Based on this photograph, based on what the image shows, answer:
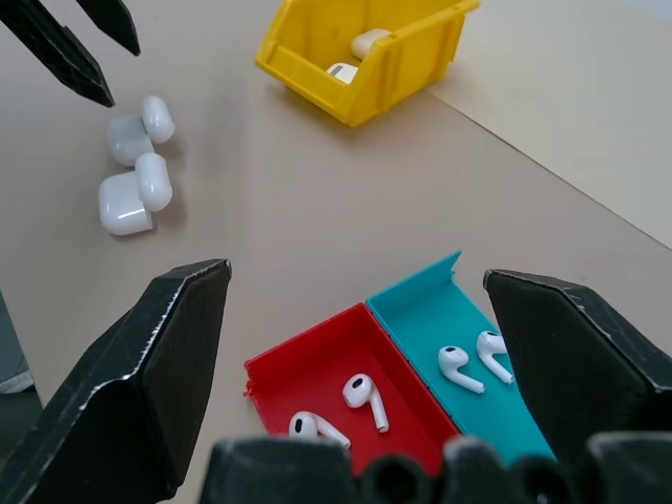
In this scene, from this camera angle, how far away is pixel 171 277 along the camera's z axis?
0.247ft

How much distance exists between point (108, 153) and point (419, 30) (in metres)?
0.265

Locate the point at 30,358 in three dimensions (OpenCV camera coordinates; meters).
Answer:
(-0.171, 0.061, 0.234)

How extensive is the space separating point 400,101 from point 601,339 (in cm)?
35.3

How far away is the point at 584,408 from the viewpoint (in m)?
0.067

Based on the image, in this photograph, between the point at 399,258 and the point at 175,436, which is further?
the point at 399,258

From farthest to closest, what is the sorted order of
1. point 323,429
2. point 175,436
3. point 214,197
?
point 214,197 > point 323,429 > point 175,436

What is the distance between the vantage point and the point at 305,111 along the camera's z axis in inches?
14.72

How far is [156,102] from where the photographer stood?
1.091 feet

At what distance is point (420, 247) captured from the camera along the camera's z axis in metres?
0.283

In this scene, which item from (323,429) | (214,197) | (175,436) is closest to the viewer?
(175,436)

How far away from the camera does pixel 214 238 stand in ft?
0.944

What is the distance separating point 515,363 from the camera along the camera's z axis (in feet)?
0.290

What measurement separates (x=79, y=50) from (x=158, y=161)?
8.0 cm

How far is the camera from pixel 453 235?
29.0 cm

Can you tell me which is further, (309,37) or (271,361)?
(309,37)

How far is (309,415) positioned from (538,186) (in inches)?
9.69

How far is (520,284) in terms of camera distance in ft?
0.284

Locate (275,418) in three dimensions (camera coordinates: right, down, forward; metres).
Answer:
(-0.028, 0.086, 0.213)

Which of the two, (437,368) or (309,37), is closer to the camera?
(437,368)

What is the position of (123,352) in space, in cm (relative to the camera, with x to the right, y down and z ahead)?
(-3.0, 1.4, 5.9)

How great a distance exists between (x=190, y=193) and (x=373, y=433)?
21.2cm
